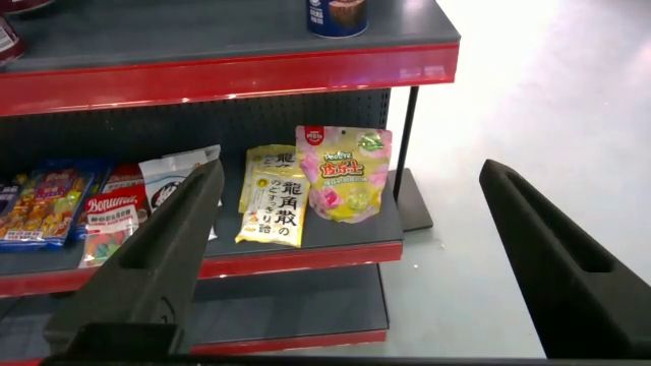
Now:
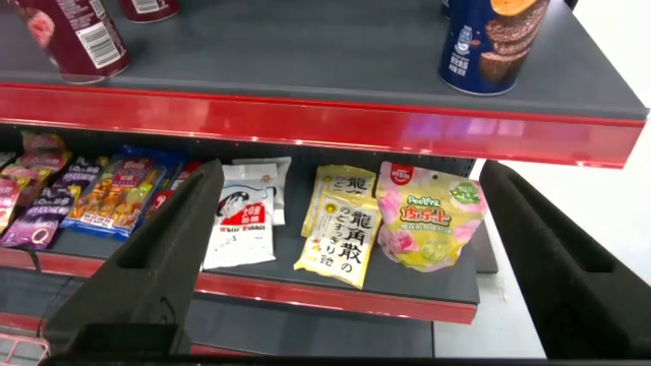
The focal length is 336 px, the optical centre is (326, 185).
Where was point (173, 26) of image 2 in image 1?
[67, 17]
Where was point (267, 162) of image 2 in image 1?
[195, 151]
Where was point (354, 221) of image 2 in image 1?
[286, 190]
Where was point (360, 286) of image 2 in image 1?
[298, 245]
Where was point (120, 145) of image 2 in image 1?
[40, 160]
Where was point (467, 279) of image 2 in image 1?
[391, 221]
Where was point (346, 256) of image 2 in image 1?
[282, 222]
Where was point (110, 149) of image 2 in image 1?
[26, 167]
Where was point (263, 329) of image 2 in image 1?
[224, 319]
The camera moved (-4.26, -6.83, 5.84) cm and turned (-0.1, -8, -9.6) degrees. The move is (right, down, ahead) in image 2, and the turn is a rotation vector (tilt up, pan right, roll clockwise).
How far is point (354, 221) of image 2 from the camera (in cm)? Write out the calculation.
In image 1: (286, 190)
Lens distortion: small
Corrected for the turn = (286, 190) rotated by (0.1, 8, 9.6) degrees = (333, 187)
Parallax in y = 187 − 221 = -34 px
Pixels from centre = 187 − 185 = 2 px
Depth = (focal length × move down − pixels from centre × move ahead) / parallax = (336 × (-6.83) − 2 × 5.84) / (-34) = (-2294.88 − 11.68) / (-34) = -2306.56 / (-34) = 67.8 cm
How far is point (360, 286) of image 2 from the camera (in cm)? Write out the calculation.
In image 1: (298, 245)
Lens distortion: small
Corrected for the turn = (298, 245) rotated by (0.1, 8, 9.6) degrees = (335, 243)
Parallax in y = 243 − 286 = -43 px
Pixels from centre = 243 − 185 = 58 px
Depth = (focal length × move down − pixels from centre × move ahead) / parallax = (336 × (-6.83) − 58 × 5.84) / (-43) = (-2294.88 − 338.72) / (-43) = -2633.6 / (-43) = 61.2 cm
